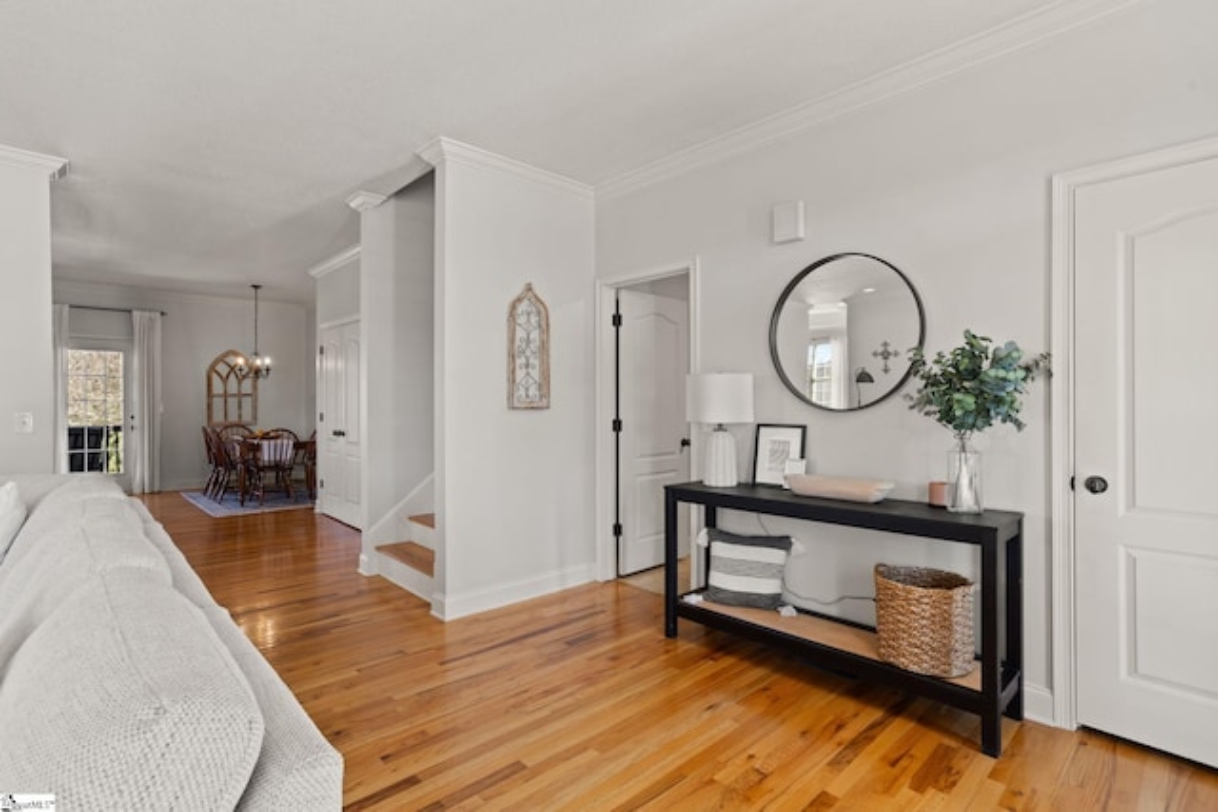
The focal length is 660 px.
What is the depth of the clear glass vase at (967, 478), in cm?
246.5
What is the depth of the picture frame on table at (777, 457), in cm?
324.0
